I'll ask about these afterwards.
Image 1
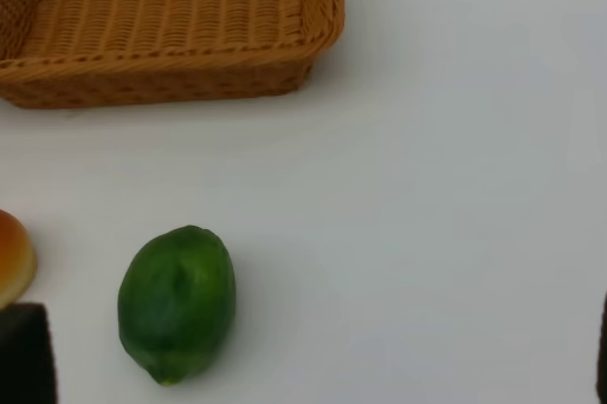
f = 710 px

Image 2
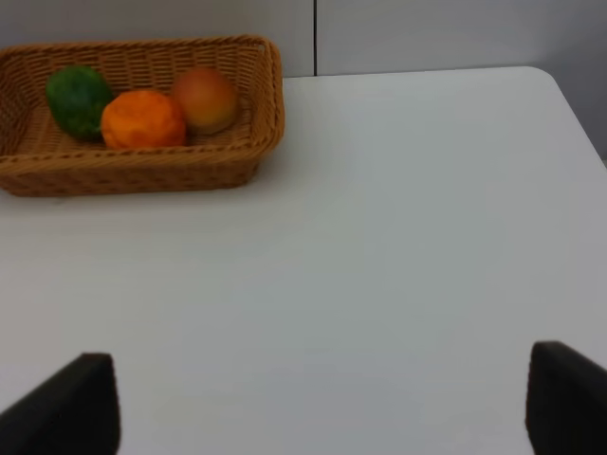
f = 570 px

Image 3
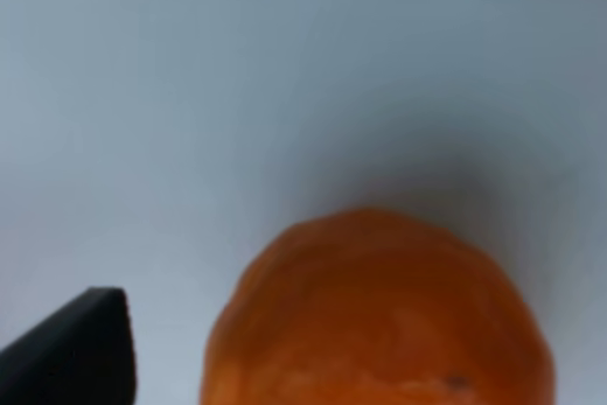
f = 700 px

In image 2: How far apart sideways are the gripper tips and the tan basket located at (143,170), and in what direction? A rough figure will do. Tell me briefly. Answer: Roughly 15 cm to the left.
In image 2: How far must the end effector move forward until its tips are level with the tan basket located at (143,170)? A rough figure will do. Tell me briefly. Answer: 40 cm ahead.
